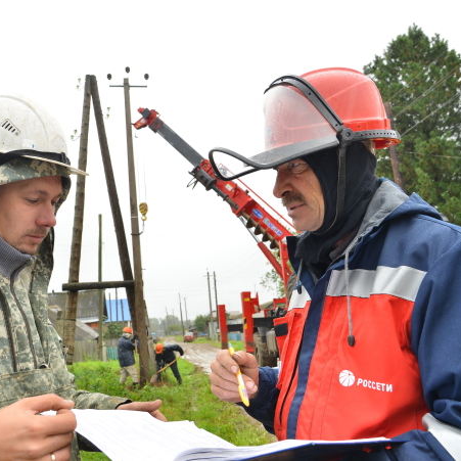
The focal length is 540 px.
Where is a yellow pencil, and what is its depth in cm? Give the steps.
Location: (240, 383)
Opposite edges: (230, 346), (247, 406)
Size in pixels = √((247 - 230)² + (406 - 346)²) = 62 px
Real size ≈ 11.8 cm
Distance = focal length · real size / size in pixels = 540 · 11.8 / 62 = 102.8 cm
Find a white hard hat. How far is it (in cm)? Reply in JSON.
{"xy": [11, 132], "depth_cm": 122.7}
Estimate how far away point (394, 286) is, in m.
0.880
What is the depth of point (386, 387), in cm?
85.4
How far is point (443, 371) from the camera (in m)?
0.766
